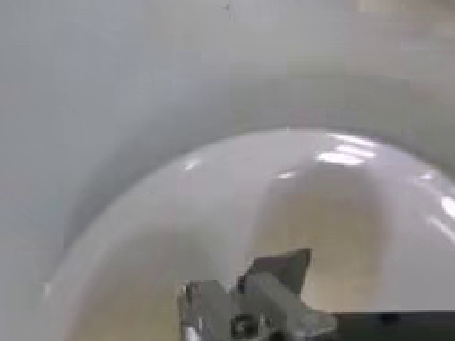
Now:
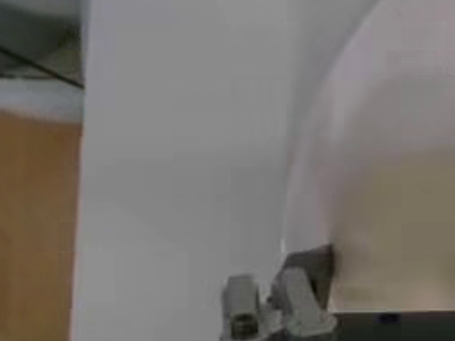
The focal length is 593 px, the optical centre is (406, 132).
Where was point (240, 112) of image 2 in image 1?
[25, 227]
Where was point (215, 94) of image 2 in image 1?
[8, 209]
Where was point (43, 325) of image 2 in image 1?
out of view
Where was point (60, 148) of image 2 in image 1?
out of view
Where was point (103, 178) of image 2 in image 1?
out of view
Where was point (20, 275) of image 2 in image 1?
out of view
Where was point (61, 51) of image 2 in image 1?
out of view
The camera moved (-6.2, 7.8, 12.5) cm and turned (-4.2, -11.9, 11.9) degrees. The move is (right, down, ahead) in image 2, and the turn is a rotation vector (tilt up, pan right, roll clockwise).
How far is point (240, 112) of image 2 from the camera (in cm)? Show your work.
In image 1: (25, 227)
Lens distortion: too large to triangulate
Estimated depth ~ 27.4 cm
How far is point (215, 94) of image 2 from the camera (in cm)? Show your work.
In image 1: (8, 209)
Lens distortion: too large to triangulate
Estimated depth ~ 27.6 cm
